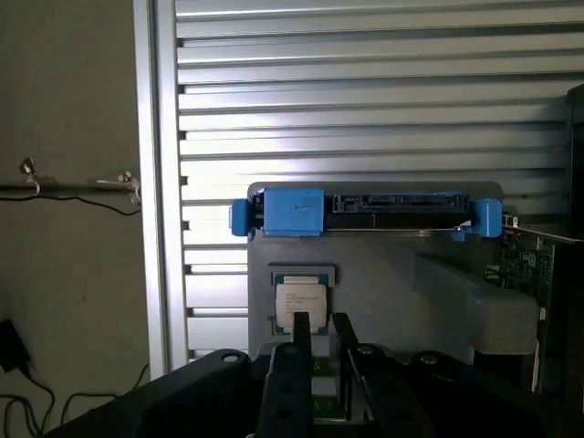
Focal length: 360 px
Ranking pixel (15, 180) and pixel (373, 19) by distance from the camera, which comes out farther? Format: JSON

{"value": "pixel (15, 180)"}

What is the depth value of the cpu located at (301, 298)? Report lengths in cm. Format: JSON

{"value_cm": 29.9}

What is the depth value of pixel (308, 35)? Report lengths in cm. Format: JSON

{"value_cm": 30.4}

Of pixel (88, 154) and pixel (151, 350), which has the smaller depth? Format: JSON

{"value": "pixel (151, 350)"}

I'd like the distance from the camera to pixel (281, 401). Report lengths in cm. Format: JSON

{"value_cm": 8.0}

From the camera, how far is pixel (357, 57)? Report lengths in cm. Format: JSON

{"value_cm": 30.3}

